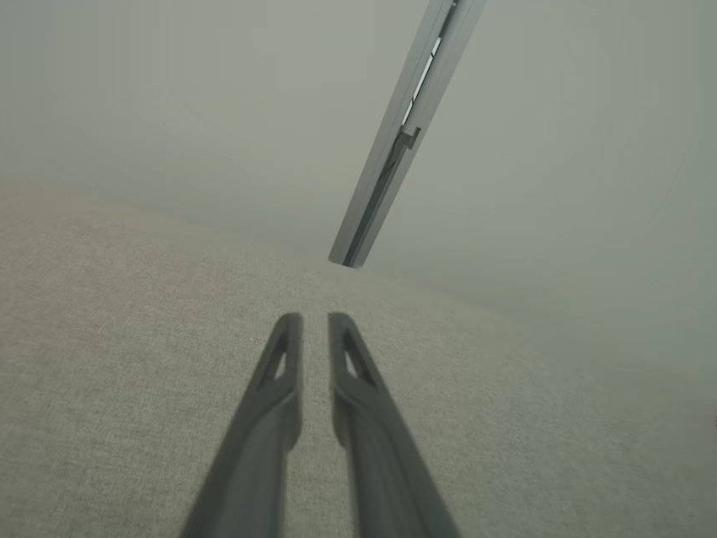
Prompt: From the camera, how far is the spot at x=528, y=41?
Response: It's roughly 643 millimeters from the lens.

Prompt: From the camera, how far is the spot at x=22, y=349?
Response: It's roughly 199 millimeters from the lens.

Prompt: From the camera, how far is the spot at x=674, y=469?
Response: It's roughly 336 millimeters from the lens.

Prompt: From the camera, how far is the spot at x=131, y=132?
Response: It's roughly 621 millimeters from the lens.

